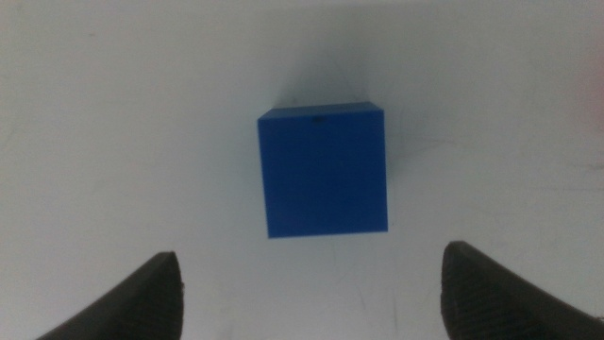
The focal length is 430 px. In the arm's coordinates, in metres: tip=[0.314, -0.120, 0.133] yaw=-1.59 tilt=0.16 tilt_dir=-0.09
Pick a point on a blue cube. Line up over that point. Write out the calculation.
Blue cube: at (323, 170)
Where the gripper would land: (310, 220)
Offset right in the image ≈ 0.006 m
Offset up in the image ≈ 0.020 m
Image right, in the arm's axes = (cos(yaw), sin(yaw)) = (cos(-1.59), sin(-1.59)) = (-0.019, -1.000)
Image up, in the arm's axes = (-sin(yaw), cos(yaw)) = (1.000, -0.019)
Move = offset right × image right + offset up × image up = 0.006 × (-0.019, -1.000) + 0.020 × (1.000, -0.019) = (0.020, -0.006) m
Target = tip + move = (0.314, -0.120) + (0.020, -0.006) = (0.334, -0.126) m
Length of the move = √(0.020² + (-0.006)²) = 0.021 m
Lined up already (within 0.02 m)? 0.021 ≥ 0.02, so no
